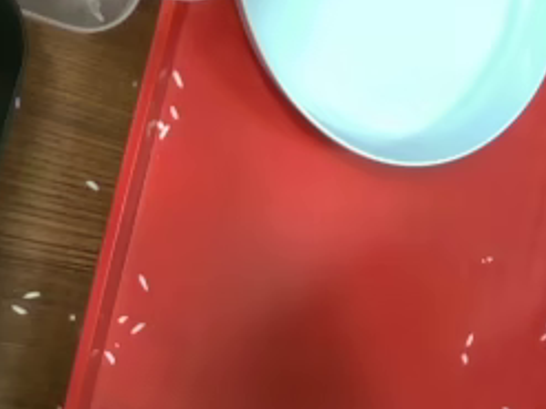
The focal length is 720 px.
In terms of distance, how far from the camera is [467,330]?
375 mm

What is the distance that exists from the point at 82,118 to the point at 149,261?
62 mm

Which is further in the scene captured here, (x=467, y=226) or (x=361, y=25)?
(x=467, y=226)

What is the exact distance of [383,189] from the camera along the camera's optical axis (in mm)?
337

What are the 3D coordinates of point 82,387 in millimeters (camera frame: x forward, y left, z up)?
(272, 73, -70)

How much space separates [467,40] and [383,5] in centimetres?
5.2

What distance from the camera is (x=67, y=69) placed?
0.846 ft

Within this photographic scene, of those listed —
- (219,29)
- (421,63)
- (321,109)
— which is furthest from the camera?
(421,63)

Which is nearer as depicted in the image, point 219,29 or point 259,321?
point 219,29

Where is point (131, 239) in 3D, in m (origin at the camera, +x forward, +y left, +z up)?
(0.276, 0.055, -0.014)

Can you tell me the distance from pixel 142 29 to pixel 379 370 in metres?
0.19

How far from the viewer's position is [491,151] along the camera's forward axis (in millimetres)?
370

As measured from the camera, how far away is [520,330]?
39.5 cm

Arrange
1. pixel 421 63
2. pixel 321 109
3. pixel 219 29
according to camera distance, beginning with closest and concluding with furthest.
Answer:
pixel 219 29
pixel 321 109
pixel 421 63

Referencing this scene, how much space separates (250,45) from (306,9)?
0.03 metres

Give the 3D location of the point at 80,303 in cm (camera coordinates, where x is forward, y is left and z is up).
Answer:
(27.2, 7.4, -3.8)

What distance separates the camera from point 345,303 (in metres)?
0.33

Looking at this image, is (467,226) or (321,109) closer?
(321,109)

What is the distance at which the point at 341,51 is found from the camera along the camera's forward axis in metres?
0.31

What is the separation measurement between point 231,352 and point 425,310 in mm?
107

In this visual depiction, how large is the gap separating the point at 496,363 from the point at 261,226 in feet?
0.54

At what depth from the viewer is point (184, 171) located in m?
0.28

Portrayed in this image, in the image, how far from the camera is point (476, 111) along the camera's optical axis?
0.36 meters
